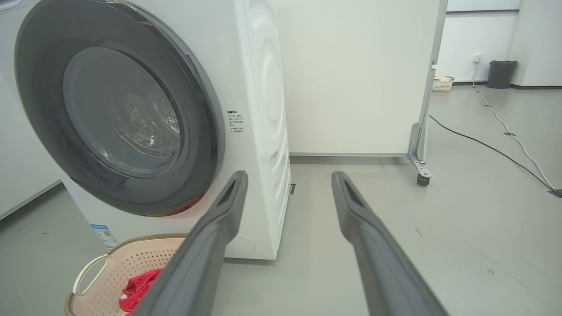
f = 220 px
What's the distance between the dark grey bin @ (500, 74) and the caster @ (423, 180) (mm)? Digits only.
2307
is the dark grey bin @ (500, 74) nearer to camera compared to the caster @ (423, 180)
Write 1 for yes and 0 for no.
0
Judging by depth only, is the spot at pixel (487, 42) nearer to the viewer than the spot at pixel (267, 297)? Write 1 for yes and 0 for no.
0
Tell me the distance from the viewpoint to the spot at pixel (306, 228). I need it in mm. Digits only.
725
Please determine whether the spot at pixel (459, 149) is closer to the camera than the spot at pixel (455, 208). Write 1 for yes and 0 for no.
0
